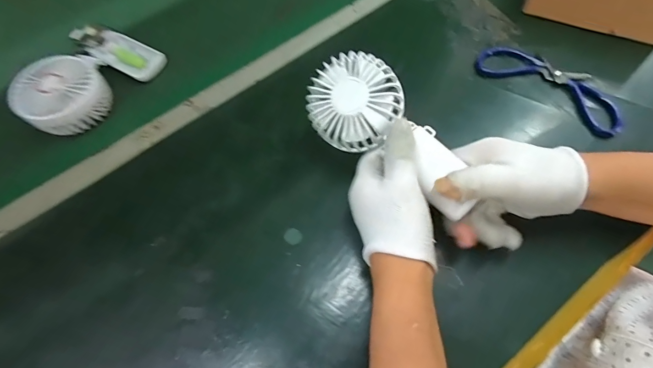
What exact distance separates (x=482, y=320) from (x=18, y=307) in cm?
42.5

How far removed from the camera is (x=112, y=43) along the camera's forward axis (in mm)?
474

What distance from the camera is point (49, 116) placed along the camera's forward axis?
0.398 metres

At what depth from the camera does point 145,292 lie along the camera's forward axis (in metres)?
0.337

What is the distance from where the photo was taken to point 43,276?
33.7cm

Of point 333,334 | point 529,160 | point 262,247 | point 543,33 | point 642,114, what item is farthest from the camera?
point 543,33

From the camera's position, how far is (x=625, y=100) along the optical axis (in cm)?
39.8

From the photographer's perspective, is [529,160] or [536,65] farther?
[536,65]

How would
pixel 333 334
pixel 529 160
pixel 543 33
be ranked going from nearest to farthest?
pixel 529 160 → pixel 333 334 → pixel 543 33

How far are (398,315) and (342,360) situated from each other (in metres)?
0.089

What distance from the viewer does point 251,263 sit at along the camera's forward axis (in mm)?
347

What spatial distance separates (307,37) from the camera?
18.25 inches

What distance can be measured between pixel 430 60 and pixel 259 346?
366mm

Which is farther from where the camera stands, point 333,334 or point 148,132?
point 148,132

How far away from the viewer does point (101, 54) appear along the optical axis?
470 mm

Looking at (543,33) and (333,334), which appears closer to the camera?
(333,334)

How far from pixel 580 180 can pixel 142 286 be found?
38.8cm

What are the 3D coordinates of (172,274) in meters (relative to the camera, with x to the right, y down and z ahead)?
(-0.147, 0.087, 0.346)

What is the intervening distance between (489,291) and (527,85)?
0.244 m

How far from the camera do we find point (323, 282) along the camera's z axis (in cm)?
33.3

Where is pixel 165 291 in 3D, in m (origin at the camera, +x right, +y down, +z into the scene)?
(-0.150, 0.101, 0.338)

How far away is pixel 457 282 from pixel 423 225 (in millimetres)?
96

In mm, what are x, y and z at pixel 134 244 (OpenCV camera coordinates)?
(-187, 60, 357)
